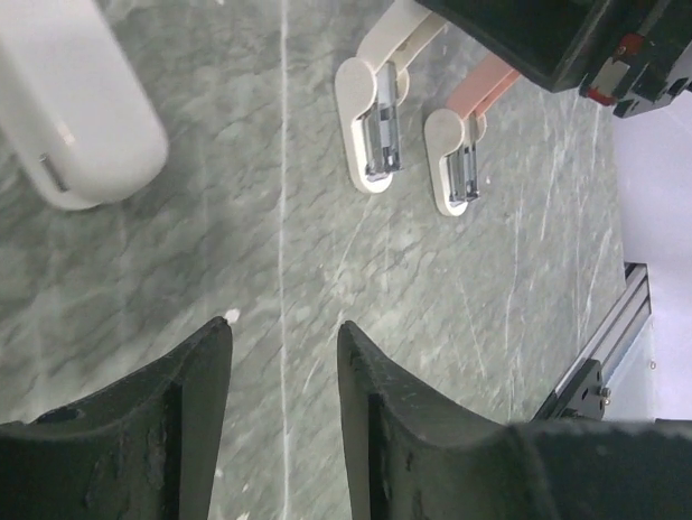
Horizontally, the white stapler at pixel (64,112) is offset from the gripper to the left.
